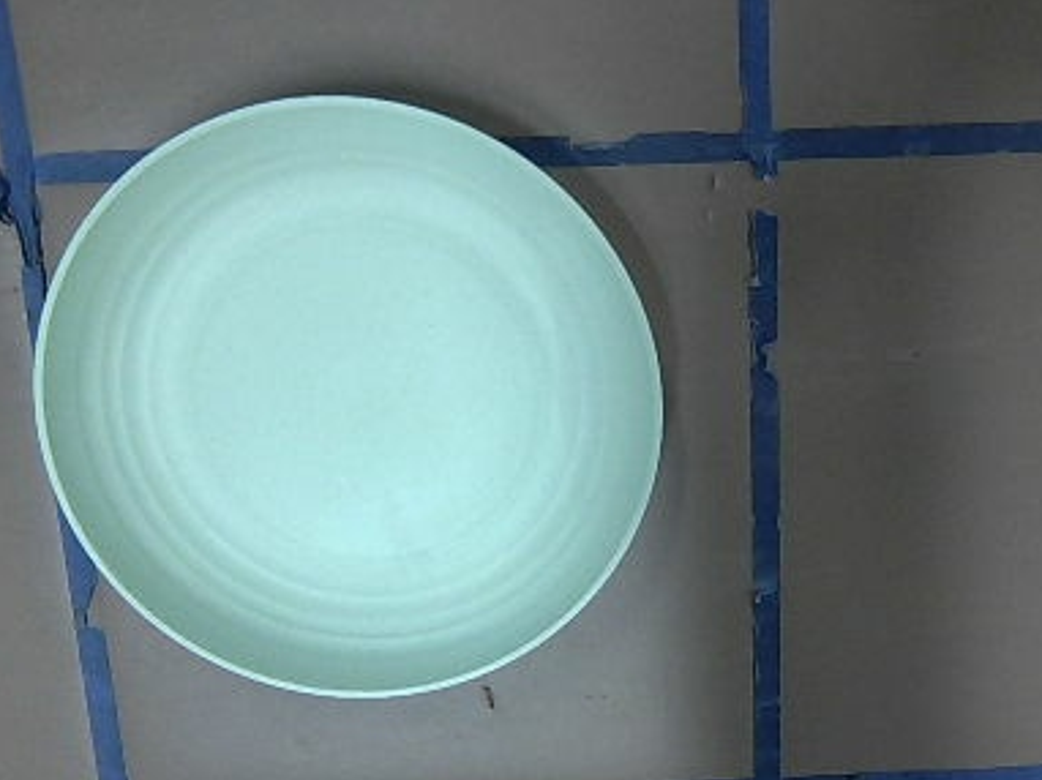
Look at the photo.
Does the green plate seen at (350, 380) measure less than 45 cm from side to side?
yes

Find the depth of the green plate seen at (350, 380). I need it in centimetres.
42.7 cm

